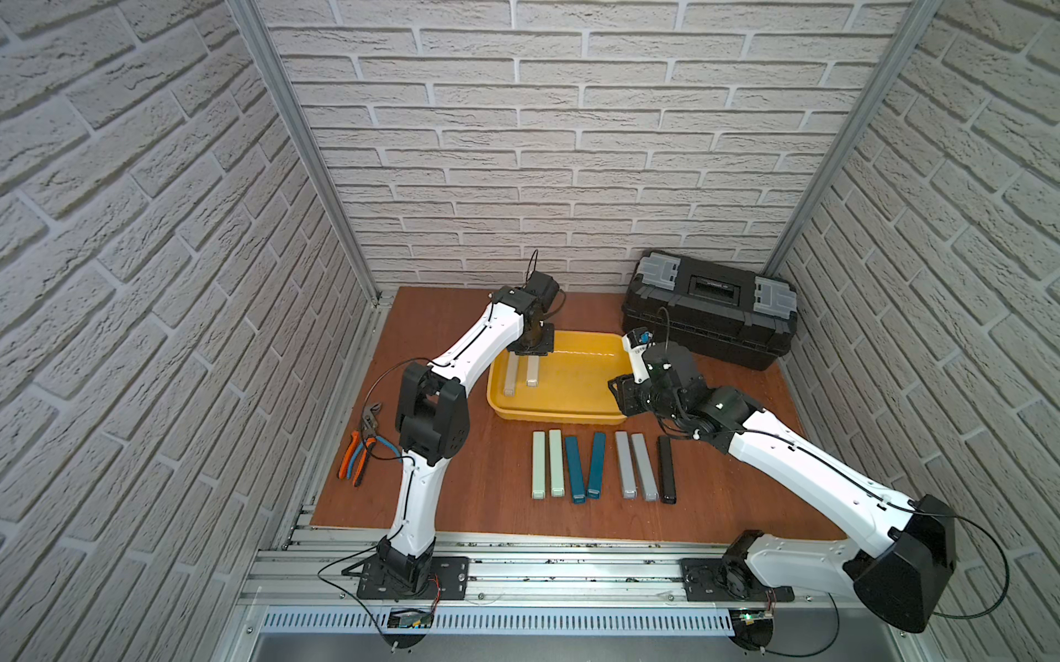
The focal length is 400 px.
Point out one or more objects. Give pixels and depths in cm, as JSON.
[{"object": "black folding pruner", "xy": [664, 443], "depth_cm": 90.1}, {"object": "blue handled pliers", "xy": [368, 421], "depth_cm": 94.6}, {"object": "black plastic toolbox", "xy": [711, 310], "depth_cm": 97.6}, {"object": "aluminium base rail", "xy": [318, 581], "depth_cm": 67.5}]
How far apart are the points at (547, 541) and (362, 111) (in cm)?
98.9
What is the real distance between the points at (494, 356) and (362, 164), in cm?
65.1
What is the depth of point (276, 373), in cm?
82.1
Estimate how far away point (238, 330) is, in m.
0.714
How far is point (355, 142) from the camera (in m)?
0.914
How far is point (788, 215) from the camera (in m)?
1.058
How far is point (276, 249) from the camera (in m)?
0.814
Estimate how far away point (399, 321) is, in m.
1.183
